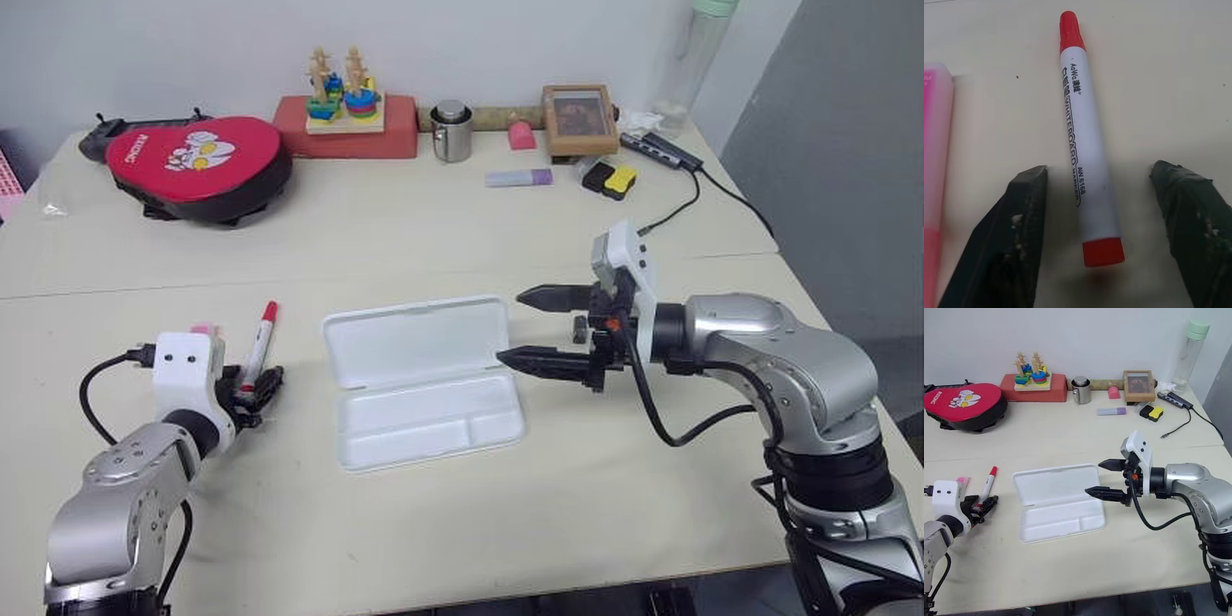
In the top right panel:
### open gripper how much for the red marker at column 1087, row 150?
1.4 cm

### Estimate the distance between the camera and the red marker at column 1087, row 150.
9.9 cm

